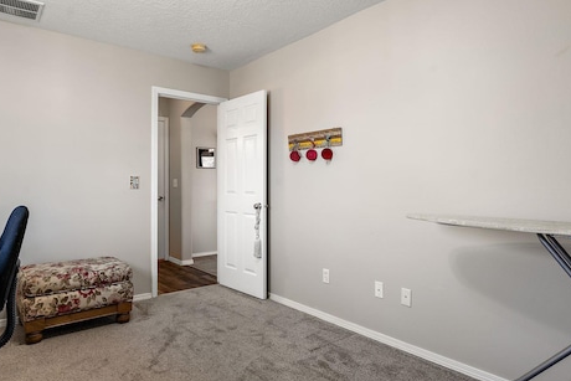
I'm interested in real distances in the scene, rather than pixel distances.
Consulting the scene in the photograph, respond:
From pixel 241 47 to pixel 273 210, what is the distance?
1609 mm

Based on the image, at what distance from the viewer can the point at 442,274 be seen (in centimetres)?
240

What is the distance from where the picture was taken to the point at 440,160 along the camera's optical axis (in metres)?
2.40

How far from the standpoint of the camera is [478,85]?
2.21m

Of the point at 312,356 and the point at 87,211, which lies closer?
the point at 312,356

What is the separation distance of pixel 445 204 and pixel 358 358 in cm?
114

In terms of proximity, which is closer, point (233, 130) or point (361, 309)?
point (361, 309)

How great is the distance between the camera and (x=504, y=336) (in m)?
2.15

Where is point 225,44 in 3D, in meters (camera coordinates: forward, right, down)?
(3.35, -0.57, -1.38)

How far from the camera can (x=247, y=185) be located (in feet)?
12.1

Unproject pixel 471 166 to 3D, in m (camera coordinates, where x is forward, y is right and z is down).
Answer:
(2.26, 1.10, -0.15)

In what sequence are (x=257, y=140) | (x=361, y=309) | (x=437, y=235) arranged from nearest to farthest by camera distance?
(x=437, y=235), (x=361, y=309), (x=257, y=140)

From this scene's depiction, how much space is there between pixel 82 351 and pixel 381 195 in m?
2.33

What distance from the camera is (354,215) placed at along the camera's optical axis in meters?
2.89

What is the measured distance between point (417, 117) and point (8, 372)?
3.02 meters

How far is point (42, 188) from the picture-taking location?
117 inches

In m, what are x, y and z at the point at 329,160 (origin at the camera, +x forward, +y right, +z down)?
(3.06, 0.35, -0.25)

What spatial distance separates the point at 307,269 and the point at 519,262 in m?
1.65

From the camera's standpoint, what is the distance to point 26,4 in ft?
8.15

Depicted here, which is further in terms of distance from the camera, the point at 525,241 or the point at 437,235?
the point at 437,235

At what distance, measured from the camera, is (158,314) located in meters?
3.13

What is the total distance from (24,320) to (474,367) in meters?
2.94

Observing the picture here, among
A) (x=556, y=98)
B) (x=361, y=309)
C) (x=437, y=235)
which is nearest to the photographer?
(x=556, y=98)
